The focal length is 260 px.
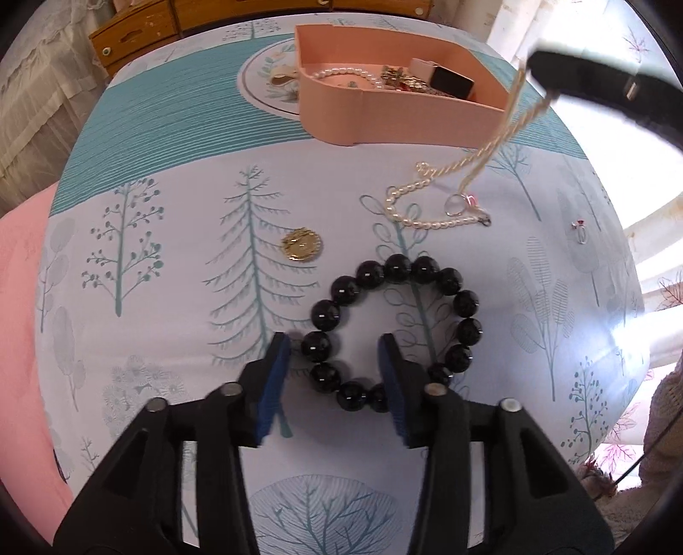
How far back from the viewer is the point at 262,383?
0.274 ft

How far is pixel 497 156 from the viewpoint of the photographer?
0.598 ft

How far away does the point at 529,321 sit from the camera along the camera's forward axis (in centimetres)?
13.8

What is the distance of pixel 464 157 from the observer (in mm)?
175

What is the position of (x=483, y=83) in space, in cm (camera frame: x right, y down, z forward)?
(14.2, -17.6, 17.4)

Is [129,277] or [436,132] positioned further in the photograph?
[436,132]

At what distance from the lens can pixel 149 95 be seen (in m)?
0.193

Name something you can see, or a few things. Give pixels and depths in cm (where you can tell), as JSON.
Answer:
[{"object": "ring-shaped pendant", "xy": [459, 202]}, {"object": "black bead bracelet", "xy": [397, 325]}, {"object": "small red-stone ring", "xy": [580, 228]}, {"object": "pink cloth", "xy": [21, 298]}, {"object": "pearl bracelet", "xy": [392, 208]}, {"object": "gold round pendant", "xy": [301, 243], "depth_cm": 14.0}]

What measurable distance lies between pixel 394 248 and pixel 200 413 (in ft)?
0.412

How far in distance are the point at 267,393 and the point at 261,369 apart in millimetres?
13

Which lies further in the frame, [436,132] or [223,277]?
[436,132]

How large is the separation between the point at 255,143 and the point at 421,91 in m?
0.150

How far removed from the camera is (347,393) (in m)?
0.113

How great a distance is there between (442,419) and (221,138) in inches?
8.41

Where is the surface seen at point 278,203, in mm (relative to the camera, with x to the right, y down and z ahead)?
(-34, -39, 153)

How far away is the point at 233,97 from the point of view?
18.6 cm

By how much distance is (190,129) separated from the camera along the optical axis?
6.78 inches
